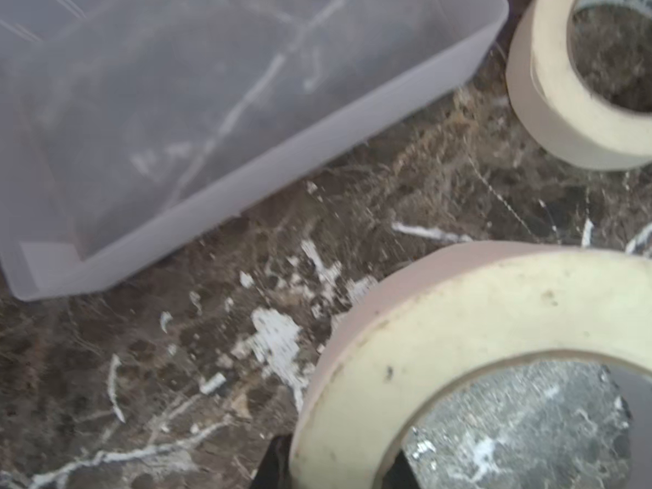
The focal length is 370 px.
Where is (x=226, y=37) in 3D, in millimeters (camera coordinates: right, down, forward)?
(-66, -130, 250)

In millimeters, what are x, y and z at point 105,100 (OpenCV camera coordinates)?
(-152, -94, 261)

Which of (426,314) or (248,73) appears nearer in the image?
(426,314)

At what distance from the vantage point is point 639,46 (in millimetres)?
220

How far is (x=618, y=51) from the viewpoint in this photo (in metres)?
0.221

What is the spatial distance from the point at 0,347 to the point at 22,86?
0.571 feet

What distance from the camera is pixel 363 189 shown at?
238 mm

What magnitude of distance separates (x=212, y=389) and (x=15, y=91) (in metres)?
0.244

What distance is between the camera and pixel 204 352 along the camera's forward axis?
0.247 metres

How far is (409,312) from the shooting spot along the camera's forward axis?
6.7cm

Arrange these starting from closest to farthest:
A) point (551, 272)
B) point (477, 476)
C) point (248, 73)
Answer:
point (551, 272) < point (477, 476) < point (248, 73)

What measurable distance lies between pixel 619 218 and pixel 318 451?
23.8cm

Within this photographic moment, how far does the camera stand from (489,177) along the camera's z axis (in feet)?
0.750

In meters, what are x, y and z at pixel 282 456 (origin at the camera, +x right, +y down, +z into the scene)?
(-0.010, 0.045, 0.084)

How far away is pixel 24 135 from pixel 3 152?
0.107 ft

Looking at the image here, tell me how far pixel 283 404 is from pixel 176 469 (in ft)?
0.273

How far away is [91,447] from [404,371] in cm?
27.6

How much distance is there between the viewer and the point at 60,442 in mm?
258

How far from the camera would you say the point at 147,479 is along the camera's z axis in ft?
0.817

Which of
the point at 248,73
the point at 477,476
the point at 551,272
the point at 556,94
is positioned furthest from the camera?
the point at 248,73

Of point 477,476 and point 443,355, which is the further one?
point 477,476

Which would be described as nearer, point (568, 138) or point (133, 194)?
point (568, 138)

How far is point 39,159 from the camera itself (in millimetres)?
265
